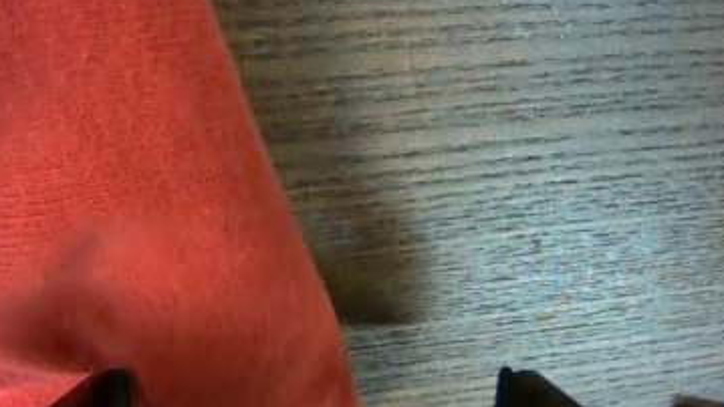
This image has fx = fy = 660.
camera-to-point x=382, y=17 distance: 88 millimetres
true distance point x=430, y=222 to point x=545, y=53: 31 millimetres
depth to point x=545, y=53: 97 millimetres
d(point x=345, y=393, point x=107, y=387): 40 millimetres
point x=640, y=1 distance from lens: 98 millimetres
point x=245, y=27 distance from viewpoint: 84 millimetres
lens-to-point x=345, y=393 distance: 109 millimetres
